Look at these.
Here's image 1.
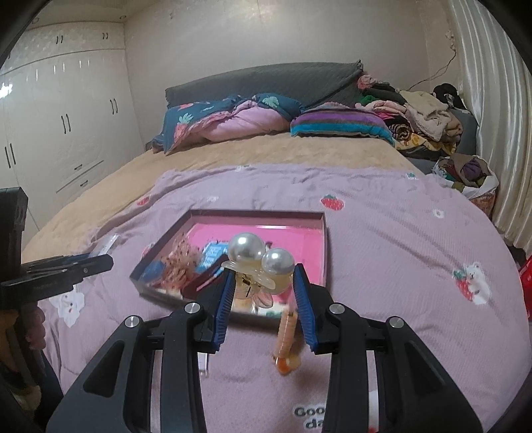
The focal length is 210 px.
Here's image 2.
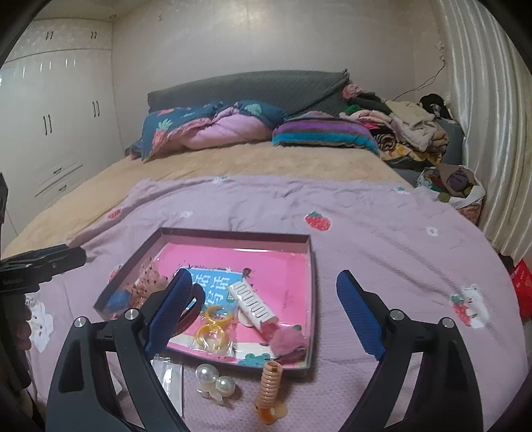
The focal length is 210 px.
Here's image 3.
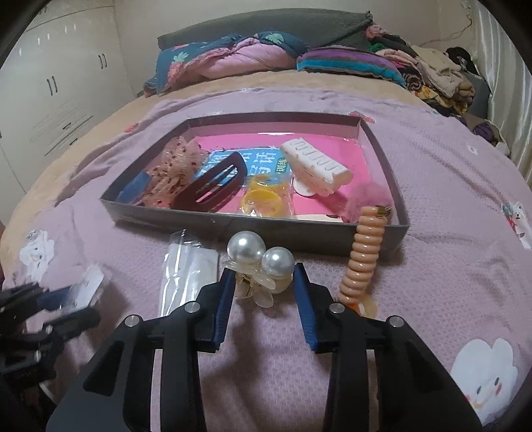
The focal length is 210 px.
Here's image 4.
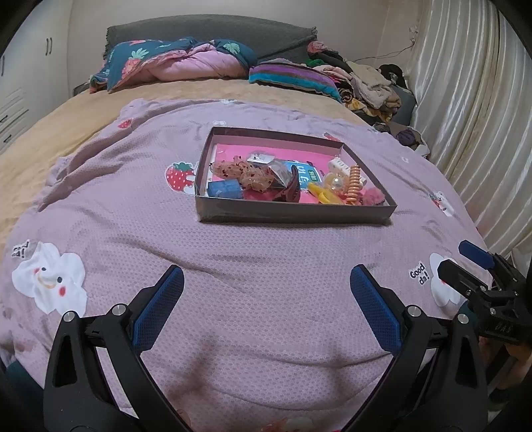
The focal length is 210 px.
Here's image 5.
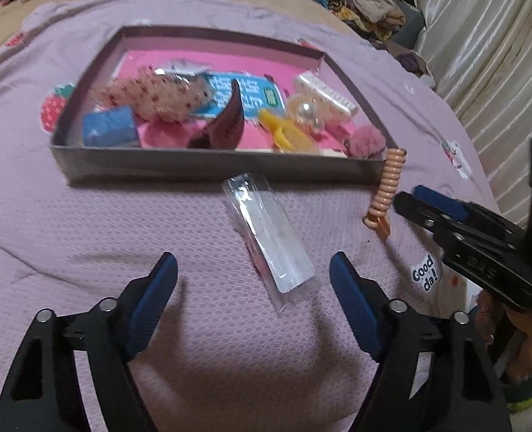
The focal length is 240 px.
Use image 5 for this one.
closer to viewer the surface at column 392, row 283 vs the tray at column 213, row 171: The tray at column 213, row 171
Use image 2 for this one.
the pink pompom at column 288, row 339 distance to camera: 0.19m
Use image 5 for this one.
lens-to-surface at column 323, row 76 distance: 0.32m
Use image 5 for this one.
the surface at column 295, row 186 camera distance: 0.20m
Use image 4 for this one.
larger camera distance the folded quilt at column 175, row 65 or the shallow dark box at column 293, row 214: The folded quilt
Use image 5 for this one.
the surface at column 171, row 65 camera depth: 0.20m
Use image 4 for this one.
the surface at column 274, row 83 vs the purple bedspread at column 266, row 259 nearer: The purple bedspread at column 266, row 259
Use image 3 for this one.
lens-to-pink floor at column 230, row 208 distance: 0.20m
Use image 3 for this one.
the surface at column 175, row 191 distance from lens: 0.20m
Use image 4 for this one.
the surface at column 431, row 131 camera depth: 1.28m
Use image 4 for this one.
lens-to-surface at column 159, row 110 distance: 0.47m
